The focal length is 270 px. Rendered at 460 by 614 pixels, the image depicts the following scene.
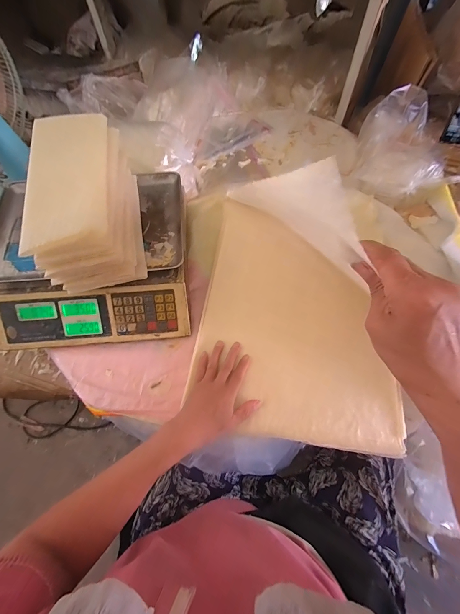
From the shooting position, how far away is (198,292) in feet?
1.798

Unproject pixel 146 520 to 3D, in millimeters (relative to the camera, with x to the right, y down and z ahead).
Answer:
(-139, 357, 449)

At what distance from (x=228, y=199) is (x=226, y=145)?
24.1 centimetres

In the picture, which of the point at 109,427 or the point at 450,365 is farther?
the point at 109,427

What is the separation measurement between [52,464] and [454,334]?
1141mm

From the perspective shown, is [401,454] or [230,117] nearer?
[401,454]

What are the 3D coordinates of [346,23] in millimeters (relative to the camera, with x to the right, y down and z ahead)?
(399, -975, 910)

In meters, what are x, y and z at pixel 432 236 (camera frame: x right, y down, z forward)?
(0.418, -0.146, 0.552)

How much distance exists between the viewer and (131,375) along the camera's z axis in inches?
18.39

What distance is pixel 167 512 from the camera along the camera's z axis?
0.446 m

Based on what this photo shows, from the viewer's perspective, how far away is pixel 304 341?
1.591 feet

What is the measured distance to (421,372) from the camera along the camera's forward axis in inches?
7.42

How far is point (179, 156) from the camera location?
1.905 feet

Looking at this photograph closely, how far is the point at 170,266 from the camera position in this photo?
45.6 cm

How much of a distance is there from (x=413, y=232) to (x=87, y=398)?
0.710 meters

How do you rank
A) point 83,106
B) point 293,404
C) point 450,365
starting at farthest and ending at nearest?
point 83,106, point 293,404, point 450,365

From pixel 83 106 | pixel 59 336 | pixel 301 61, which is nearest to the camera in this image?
pixel 59 336

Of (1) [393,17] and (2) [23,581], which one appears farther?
(1) [393,17]

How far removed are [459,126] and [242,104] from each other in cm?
59.0

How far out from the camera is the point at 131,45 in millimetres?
858

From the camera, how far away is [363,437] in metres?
0.389

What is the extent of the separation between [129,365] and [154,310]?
10.9cm

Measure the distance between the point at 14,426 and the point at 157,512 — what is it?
0.809 metres
